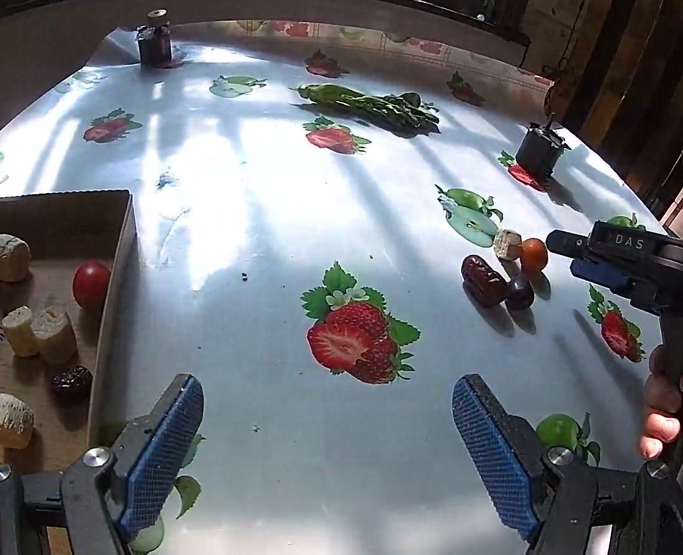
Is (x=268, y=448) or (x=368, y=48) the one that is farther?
(x=368, y=48)

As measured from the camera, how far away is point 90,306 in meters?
0.191

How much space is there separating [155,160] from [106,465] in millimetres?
324

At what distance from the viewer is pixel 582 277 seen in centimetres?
28.0

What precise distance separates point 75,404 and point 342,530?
157 mm

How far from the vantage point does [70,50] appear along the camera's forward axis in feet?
2.973

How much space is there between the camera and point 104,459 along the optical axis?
6.6 centimetres

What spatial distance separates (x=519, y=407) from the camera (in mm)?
222

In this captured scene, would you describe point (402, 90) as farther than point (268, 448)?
Yes

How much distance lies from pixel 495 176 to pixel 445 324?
0.846 feet

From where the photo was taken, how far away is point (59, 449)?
0.467 ft

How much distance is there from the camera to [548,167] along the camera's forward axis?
1.454 ft

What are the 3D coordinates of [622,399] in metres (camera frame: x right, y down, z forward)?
(0.236, 0.101, 0.238)

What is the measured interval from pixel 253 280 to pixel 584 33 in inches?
63.63

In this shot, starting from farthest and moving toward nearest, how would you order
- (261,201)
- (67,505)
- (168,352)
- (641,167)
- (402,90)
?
(641,167) → (402,90) → (261,201) → (168,352) → (67,505)

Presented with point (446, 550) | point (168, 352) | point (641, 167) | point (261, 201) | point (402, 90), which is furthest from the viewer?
point (641, 167)

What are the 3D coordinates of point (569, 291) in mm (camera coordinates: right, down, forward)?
(216, 14, 310)

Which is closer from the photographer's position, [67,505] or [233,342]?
[67,505]

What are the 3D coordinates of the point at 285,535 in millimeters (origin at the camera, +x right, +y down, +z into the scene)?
(-26, 124, 150)

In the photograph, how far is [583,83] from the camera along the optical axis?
3.685 feet

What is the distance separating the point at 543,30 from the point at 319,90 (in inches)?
49.56

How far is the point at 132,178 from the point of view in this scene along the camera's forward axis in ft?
0.975

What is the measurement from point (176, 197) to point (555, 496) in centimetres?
31.5
